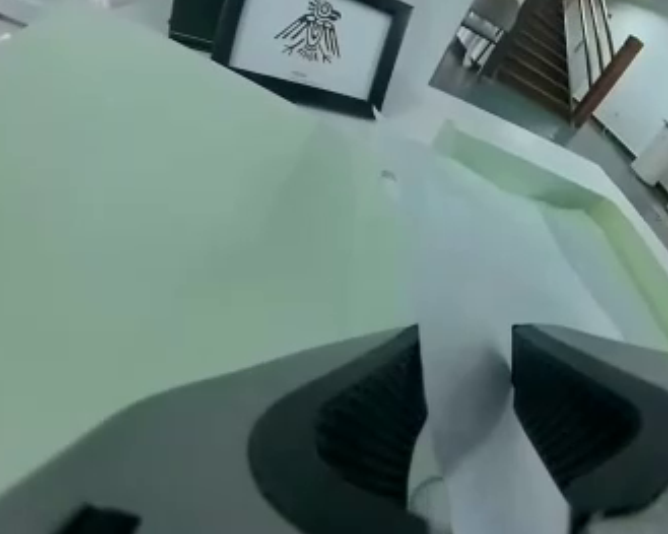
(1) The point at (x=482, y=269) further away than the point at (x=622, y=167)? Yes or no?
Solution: no
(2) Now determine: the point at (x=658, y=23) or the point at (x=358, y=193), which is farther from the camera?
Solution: the point at (x=658, y=23)
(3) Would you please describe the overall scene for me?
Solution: A gripper with two dark, ridged fingertips is held over a pale green and white surface, which has a raised green edge on the right. A black-framed drawing of a bird-like figure stands near the top. Beyond it, a staircase with a brown post and a grey floor can be seen in the background.
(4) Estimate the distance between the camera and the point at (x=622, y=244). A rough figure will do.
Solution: 218 mm
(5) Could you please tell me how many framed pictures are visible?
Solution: One framed picture.
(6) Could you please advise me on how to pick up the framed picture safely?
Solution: Please grip it firmly by its black frame and avoid pressing on the picture's front.
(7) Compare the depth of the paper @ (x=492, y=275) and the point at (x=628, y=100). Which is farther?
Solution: the point at (x=628, y=100)
